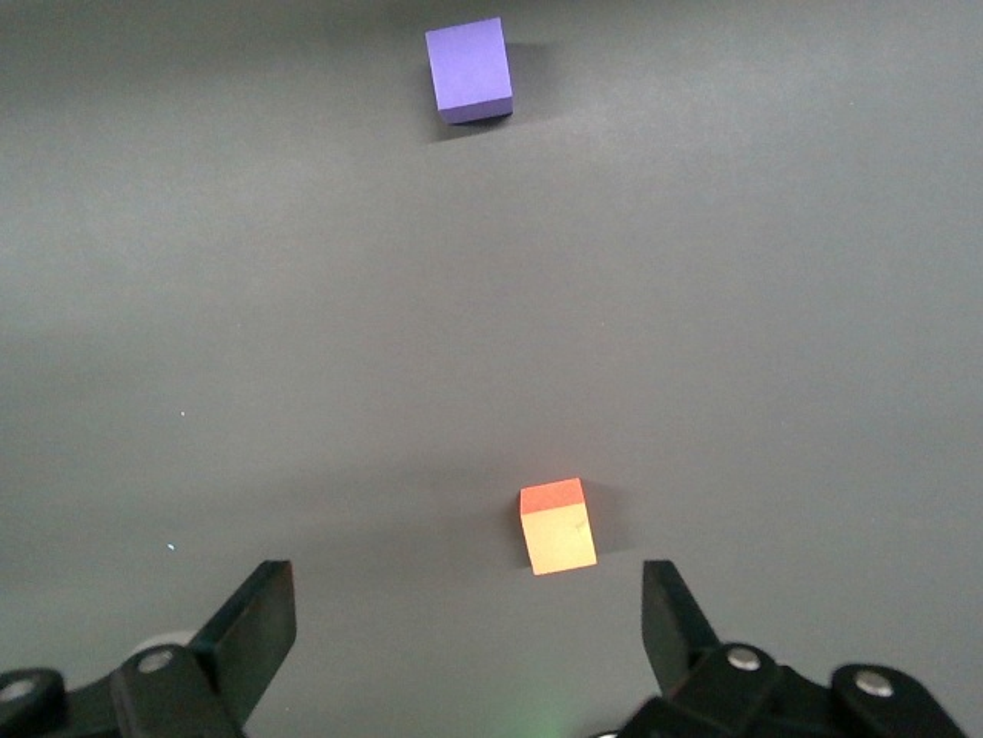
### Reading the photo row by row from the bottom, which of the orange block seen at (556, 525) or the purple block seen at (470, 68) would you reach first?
The orange block.

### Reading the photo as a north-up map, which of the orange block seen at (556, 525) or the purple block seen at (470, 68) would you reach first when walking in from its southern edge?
The orange block.

